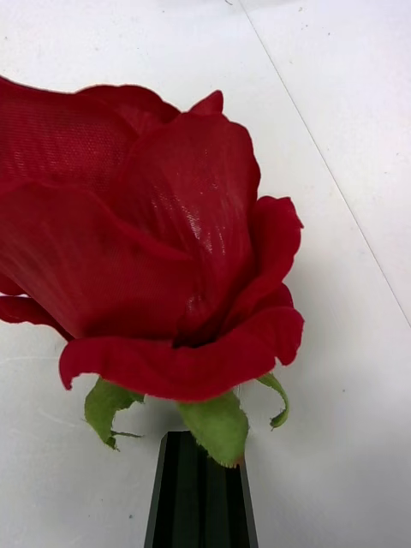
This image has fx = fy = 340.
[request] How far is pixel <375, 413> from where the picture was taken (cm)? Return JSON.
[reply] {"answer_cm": 11.1}
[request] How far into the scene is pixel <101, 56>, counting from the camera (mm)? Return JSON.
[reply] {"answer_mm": 155}
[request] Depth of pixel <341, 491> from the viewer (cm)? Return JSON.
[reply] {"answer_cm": 10.5}
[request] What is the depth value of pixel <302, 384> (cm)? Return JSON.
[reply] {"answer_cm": 11.4}
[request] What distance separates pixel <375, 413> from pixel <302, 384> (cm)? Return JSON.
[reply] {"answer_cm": 2.6}
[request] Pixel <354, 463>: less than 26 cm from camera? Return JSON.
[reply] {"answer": true}
